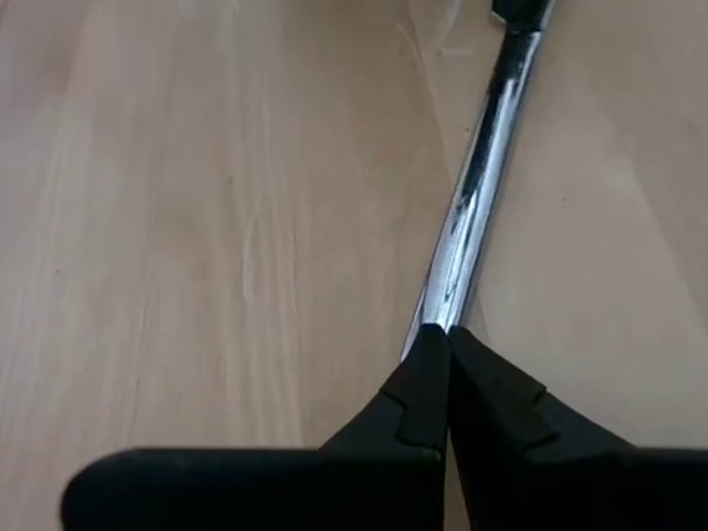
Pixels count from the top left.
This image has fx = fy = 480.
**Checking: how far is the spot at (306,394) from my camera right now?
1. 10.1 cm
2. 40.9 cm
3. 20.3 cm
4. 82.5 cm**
1

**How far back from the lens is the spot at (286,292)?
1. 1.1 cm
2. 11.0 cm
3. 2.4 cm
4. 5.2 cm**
2

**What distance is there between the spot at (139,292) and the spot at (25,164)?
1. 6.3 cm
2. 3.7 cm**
1

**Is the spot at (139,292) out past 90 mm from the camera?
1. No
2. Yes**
2

